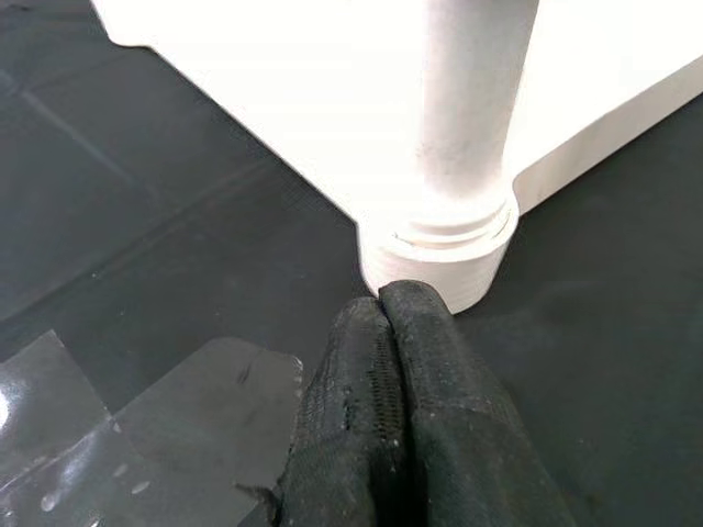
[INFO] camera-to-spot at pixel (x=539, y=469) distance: 56 millimeters
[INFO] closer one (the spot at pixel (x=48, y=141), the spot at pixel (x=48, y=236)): the spot at pixel (x=48, y=236)
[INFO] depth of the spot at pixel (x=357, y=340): 72 millimeters
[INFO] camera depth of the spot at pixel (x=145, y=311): 175 millimeters
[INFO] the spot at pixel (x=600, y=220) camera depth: 194 millimeters
